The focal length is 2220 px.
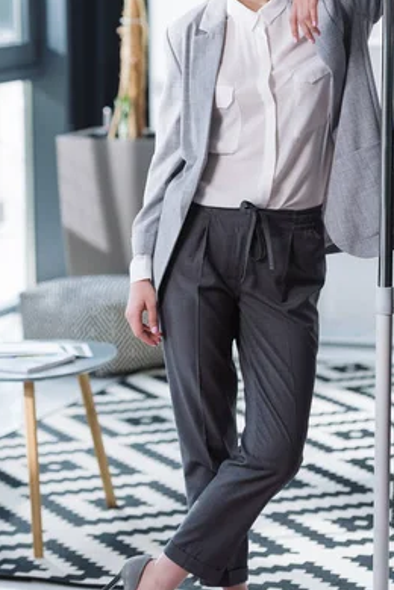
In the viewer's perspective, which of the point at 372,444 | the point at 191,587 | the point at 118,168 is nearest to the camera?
the point at 191,587

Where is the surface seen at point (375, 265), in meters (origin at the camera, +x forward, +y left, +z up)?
(8.32, -0.67, 0.11)

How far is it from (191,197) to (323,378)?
386 cm

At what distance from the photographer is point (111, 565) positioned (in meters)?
5.21

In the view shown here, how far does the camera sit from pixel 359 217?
4.08m

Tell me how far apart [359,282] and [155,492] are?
2.66 metres

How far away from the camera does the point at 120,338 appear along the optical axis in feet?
25.5

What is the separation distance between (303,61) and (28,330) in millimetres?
4040

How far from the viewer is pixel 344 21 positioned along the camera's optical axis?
13.0 ft

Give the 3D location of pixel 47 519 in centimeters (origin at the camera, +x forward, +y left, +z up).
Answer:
(569, 38, -58)

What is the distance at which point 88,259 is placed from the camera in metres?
8.47

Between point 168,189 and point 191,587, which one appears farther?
point 191,587

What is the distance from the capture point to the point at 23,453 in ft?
21.4

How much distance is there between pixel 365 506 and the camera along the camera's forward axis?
5.83m

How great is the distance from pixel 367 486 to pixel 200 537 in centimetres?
204

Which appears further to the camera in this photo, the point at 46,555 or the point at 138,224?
the point at 46,555

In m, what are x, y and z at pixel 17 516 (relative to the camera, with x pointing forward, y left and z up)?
(5.73, 0.46, -0.57)

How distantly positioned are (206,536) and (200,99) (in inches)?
31.6

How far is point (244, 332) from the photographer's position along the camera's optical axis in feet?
13.5

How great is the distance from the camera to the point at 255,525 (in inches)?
221

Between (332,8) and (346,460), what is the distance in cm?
264

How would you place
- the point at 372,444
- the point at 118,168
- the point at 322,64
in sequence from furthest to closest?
the point at 118,168 → the point at 372,444 → the point at 322,64

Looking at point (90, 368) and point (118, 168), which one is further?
point (118, 168)
